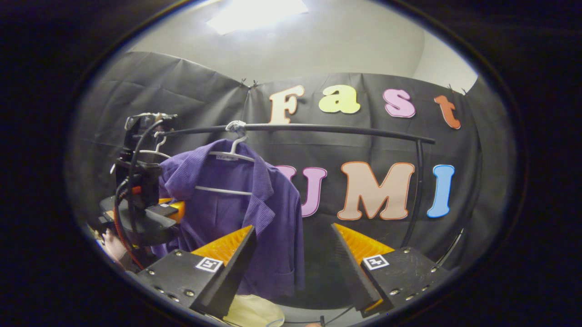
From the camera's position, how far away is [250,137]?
0.94 m

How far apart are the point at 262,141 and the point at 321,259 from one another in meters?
0.87

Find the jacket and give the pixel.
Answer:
[236,205]

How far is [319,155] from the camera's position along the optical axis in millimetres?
711

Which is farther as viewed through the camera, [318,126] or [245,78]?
[245,78]

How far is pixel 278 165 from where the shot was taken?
807 millimetres

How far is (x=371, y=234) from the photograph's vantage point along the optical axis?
555 mm

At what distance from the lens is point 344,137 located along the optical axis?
0.67m

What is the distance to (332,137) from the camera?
69.3 centimetres

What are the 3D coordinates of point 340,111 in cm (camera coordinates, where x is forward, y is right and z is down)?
(71.2, 26.8, -34.6)

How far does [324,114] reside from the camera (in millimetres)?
752

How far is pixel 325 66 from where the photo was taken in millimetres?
859

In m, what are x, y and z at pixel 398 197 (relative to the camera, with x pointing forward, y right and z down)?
(0.516, 0.494, 0.161)

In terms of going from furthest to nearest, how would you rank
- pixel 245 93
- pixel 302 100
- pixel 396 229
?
pixel 245 93
pixel 302 100
pixel 396 229

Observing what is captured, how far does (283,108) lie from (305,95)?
0.583 ft

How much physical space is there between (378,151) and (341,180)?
241 millimetres

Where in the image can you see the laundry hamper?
(252,313)

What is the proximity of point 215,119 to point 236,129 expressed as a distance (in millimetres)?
642

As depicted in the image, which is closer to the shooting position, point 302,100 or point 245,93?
point 302,100
